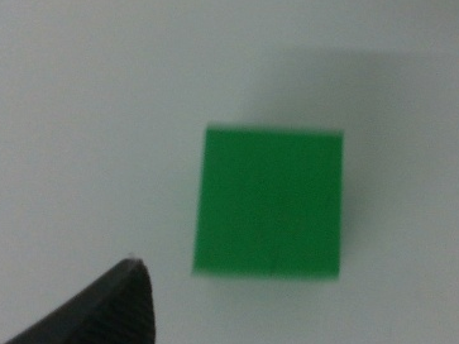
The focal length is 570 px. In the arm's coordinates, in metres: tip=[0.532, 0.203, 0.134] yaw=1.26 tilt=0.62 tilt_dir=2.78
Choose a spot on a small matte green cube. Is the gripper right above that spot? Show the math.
Small matte green cube: pixel (271, 200)
Spot straight below the gripper: (299, 306)
Error right in the image ≈ -0.012 m
Error up in the image ≈ 0.036 m
Image right, in the arm's axes = (cos(yaw), sin(yaw)) = (cos(1.26), sin(1.26)) = (0.306, 0.952)
Image up, in the arm's axes = (-sin(yaw), cos(yaw)) = (-0.952, 0.306)
Move = error right × image right + error up × image up = -0.012 × (0.306, 0.952) + 0.036 × (-0.952, 0.306) = (-0.038, 0.000) m
Goal = tip + move = (0.532, 0.203) + (-0.038, 0.000) = (0.494, 0.203) m
Length of the move = √((-0.038)² + 0.000²) = 0.038 m
Lined up (within 0.02 m)? 0.038 ≥ 0.02, so no
